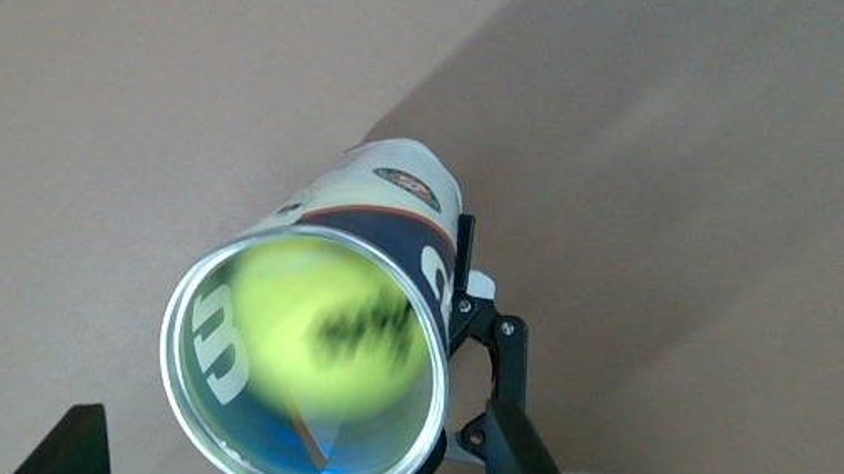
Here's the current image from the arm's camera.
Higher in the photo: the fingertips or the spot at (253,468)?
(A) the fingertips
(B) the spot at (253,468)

A

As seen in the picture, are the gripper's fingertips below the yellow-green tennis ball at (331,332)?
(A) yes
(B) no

A

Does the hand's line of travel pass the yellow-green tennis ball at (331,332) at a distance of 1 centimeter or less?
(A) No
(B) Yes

A

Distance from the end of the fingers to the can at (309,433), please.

0.6 centimeters

